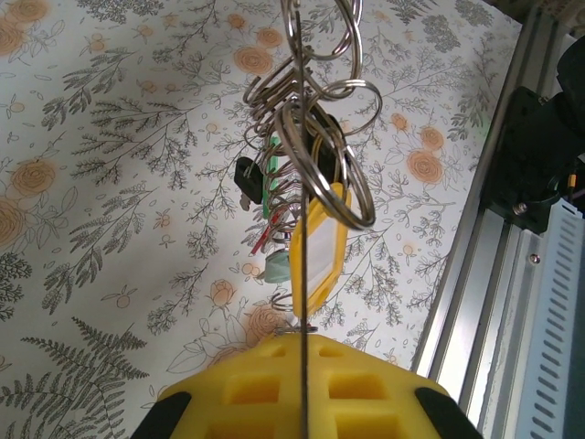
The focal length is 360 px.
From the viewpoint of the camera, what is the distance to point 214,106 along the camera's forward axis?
0.32 meters

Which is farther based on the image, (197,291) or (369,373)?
(197,291)

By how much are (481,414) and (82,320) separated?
11.56 inches

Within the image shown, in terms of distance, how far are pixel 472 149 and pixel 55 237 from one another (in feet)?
1.29

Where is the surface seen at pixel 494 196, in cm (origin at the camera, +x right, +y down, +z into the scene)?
(19.6, -2.4, 35.0)

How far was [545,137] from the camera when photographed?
1.131 feet

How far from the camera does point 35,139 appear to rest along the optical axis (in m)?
0.27

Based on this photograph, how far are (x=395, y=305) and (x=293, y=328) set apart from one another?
0.09m

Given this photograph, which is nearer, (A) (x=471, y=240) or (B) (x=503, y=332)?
(B) (x=503, y=332)

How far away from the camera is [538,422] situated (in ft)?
0.91

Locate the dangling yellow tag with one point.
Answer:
(317, 242)

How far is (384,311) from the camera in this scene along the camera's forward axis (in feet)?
0.93

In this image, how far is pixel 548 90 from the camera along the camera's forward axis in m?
0.47

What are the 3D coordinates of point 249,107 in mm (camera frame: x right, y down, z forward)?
(-43, -105, 332)

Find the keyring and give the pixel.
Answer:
[301, 197]

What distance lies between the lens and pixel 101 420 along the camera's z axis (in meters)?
0.21

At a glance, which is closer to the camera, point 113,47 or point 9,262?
point 9,262

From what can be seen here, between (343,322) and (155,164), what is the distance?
193 mm

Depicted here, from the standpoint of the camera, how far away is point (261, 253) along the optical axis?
0.907 feet
